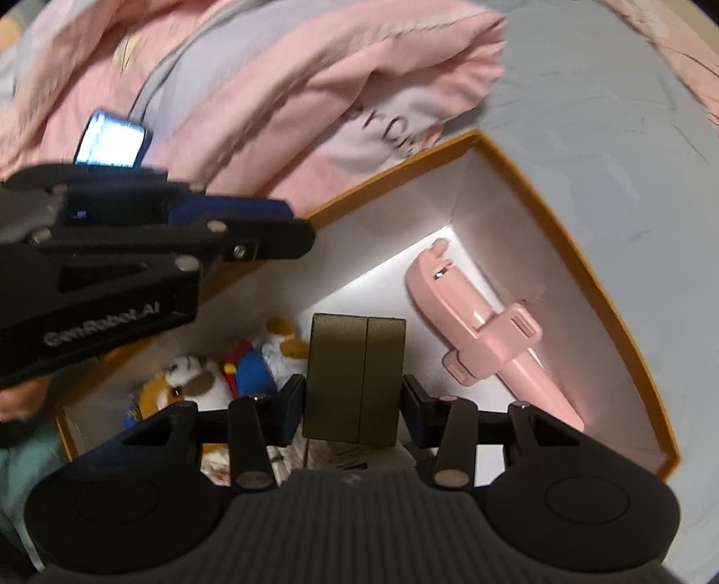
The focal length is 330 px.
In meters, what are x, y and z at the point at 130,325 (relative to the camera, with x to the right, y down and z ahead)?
(-0.063, 0.007, 0.081)

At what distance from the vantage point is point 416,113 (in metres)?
0.237

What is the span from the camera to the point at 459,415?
0.087 m

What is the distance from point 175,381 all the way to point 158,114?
0.183 meters

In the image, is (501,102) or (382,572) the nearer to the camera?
(382,572)

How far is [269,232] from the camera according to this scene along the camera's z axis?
13.3 cm

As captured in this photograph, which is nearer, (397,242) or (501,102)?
(397,242)

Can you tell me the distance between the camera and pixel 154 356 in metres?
0.170

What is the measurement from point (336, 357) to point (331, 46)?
181 mm

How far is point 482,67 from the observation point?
0.232m

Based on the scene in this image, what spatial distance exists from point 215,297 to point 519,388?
0.658 feet

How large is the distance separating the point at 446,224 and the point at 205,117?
7.84 inches

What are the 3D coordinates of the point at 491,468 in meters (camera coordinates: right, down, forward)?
(0.104, 0.126, 0.214)

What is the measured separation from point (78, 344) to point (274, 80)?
0.571 feet

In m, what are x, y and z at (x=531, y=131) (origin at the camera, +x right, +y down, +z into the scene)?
(0.194, -0.183, 0.296)

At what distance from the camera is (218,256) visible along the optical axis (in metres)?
0.107

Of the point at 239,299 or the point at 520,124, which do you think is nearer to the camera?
the point at 239,299

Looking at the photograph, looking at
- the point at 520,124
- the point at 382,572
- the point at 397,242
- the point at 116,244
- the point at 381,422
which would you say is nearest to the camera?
the point at 382,572

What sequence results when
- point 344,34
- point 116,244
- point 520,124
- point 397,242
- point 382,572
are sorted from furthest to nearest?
point 520,124 → point 397,242 → point 344,34 → point 116,244 → point 382,572

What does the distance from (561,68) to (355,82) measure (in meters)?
0.380

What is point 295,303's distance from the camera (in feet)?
0.768

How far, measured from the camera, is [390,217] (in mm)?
201

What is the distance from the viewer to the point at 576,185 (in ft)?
0.902
